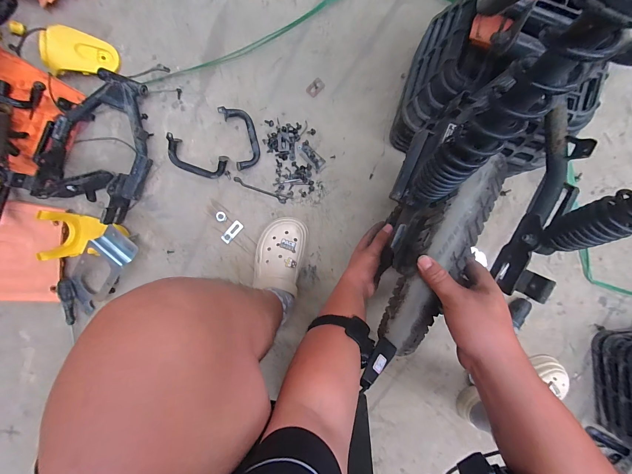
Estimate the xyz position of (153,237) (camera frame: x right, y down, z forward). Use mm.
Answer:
(-418, 1, 698)

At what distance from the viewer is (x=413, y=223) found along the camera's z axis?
407 millimetres

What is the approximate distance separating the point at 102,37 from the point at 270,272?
2.350ft

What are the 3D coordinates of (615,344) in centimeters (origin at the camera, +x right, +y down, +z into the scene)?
(72.5, 26.1, 65.8)

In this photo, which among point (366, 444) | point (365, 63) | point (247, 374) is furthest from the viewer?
point (365, 63)

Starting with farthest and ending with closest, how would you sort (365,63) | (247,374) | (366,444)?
1. (365,63)
2. (366,444)
3. (247,374)

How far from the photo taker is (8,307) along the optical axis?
2.393 feet

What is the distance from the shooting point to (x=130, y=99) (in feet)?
2.116

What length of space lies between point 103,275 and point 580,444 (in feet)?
2.921

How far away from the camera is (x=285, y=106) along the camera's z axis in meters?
0.677

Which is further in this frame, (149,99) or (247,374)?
(149,99)

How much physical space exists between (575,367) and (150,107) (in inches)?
50.19

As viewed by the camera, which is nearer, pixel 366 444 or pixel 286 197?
pixel 366 444

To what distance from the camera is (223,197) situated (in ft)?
2.265

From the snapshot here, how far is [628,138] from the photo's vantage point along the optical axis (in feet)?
2.180

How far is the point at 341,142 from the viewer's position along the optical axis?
682 millimetres

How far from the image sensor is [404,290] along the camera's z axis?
35.8 centimetres

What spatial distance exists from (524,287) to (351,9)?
27.97 inches

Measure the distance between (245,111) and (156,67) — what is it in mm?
252

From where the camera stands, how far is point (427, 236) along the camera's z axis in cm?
34.4

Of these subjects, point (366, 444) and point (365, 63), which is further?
point (365, 63)

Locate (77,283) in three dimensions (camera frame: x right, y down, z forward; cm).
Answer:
(-60.4, 11.8, 69.0)

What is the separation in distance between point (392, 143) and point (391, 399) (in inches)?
25.85
